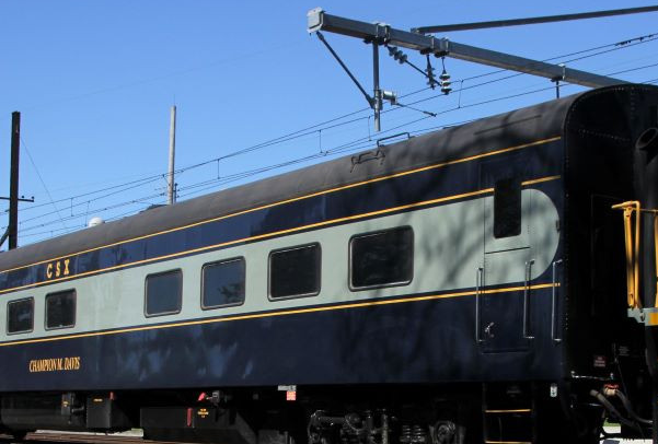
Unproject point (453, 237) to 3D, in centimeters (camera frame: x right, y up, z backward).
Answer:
(125, -16, -1017)

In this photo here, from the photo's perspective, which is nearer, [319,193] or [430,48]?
[319,193]

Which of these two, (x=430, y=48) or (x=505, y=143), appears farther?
(x=430, y=48)

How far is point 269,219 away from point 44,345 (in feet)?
20.7

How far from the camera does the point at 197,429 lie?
14.1 m

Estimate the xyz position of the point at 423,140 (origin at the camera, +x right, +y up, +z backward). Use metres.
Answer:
(1.01, 0.88, -10.95)

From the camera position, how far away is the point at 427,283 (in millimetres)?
10385

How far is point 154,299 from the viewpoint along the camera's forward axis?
14329 mm

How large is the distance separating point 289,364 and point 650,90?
5.01 meters

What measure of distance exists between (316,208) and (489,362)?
10.4ft

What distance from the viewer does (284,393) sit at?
1278 cm

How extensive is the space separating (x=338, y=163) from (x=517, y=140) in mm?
2772

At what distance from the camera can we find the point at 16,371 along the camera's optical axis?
17.4m

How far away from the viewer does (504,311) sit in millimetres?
9634

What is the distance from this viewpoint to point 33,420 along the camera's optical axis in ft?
57.6

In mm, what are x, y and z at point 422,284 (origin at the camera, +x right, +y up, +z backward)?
(961, -656, -10435)

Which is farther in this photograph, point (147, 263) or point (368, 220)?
point (147, 263)

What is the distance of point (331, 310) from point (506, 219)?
2567 millimetres

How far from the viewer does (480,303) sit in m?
9.86

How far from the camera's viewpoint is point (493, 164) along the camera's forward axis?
392 inches

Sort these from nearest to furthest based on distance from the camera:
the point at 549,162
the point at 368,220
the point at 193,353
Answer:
the point at 549,162 < the point at 368,220 < the point at 193,353

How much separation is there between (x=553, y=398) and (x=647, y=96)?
3.13m

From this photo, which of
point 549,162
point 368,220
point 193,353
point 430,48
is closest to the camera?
point 549,162
